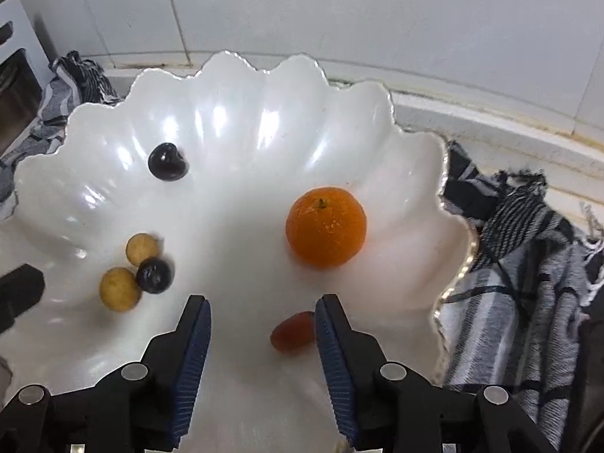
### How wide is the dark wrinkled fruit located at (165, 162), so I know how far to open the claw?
1.1 in

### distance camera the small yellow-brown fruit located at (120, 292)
7.8 in

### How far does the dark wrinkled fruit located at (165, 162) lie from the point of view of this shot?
10.1 in

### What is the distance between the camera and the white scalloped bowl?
10.5 in

